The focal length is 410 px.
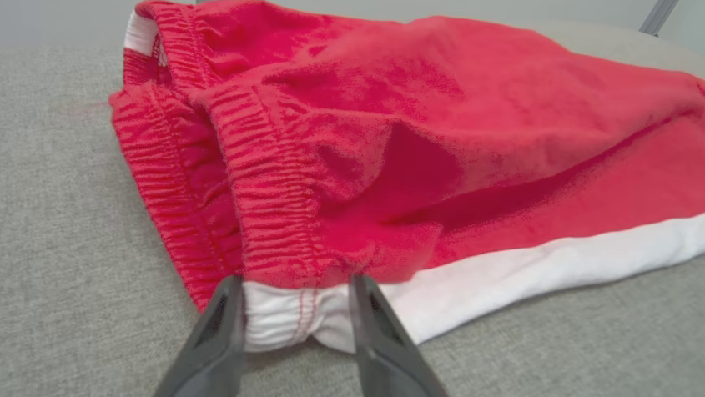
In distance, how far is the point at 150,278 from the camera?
0.391ft

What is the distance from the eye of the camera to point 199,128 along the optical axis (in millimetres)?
133

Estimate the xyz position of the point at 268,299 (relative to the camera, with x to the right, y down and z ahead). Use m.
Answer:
(-0.022, 0.027, 0.104)

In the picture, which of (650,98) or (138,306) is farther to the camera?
(650,98)

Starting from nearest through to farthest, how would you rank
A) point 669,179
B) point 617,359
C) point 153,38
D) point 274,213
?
1. point 274,213
2. point 617,359
3. point 153,38
4. point 669,179

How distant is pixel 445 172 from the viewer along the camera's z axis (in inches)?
5.38

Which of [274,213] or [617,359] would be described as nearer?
[274,213]

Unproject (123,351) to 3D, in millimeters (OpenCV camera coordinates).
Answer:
(-62, 41, 100)

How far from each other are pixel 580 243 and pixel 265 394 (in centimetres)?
13.5

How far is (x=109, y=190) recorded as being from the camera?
0.144 m

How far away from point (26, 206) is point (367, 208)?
0.119 metres

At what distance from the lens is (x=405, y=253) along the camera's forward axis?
0.449 ft

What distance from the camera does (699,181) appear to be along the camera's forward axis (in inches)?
8.77

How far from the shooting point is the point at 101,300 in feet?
0.359

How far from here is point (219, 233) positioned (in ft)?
0.417

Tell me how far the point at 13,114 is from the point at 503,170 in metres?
0.208

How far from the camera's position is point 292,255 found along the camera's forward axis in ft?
0.355

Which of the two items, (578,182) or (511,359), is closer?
(511,359)

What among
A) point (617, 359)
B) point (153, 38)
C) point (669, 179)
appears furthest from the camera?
point (669, 179)

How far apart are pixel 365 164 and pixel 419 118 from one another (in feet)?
0.129

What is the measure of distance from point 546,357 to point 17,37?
65.6 cm

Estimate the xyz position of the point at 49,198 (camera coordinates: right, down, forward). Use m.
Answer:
(-0.109, -0.001, 0.136)

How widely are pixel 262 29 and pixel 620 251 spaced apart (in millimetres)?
195
